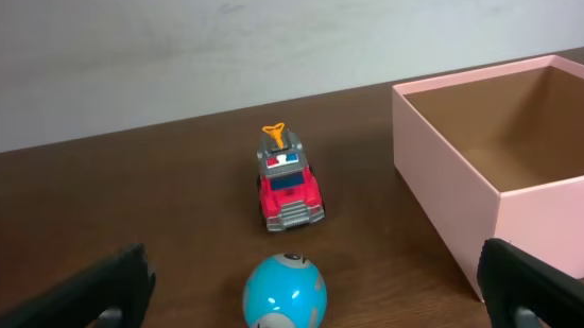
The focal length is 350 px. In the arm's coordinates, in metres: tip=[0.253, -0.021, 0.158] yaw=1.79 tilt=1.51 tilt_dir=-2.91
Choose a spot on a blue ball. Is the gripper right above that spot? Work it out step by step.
Blue ball: pixel (284, 291)
Going straight down, the gripper lands: below the picture
Error right in the picture ≈ -0.037 m
Error up in the picture ≈ 0.081 m
Picture right, in the arm's axes = (cos(yaw), sin(yaw)) = (cos(1.79), sin(1.79)) = (-0.217, 0.976)
Picture up, in the arm's axes = (-sin(yaw), cos(yaw)) = (-0.976, -0.217)
Move = error right · picture right + error up · picture up = -0.037 · (-0.217, 0.976) + 0.081 · (-0.976, -0.217) = (-0.071, -0.054) m
Target = tip + move = (0.253, -0.021) + (-0.071, -0.054) = (0.182, -0.075) m
Distance to move = √((-0.071)² + (-0.054)²) = 0.089 m
Lined up (within 0.02 m)? 0.089 ≥ 0.02, so no
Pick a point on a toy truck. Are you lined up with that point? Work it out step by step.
Toy truck: pixel (287, 189)
Going straight down, the gripper lands: below the picture
Error right in the picture ≈ -0.046 m
Error up in the picture ≈ 0.201 m
Picture right, in the arm's axes = (cos(yaw), sin(yaw)) = (cos(1.79), sin(1.79)) = (-0.217, 0.976)
Picture up, in the arm's axes = (-sin(yaw), cos(yaw)) = (-0.976, -0.217)
Move = error right · picture right + error up · picture up = -0.046 · (-0.217, 0.976) + 0.201 · (-0.976, -0.217) = (-0.186, -0.089) m
Target = tip + move = (0.253, -0.021) + (-0.186, -0.089) = (0.067, -0.110) m
Distance to move = √((-0.186)² + (-0.089)²) = 0.206 m
Lined up (within 0.02 m)? 0.206 ≥ 0.02, so no
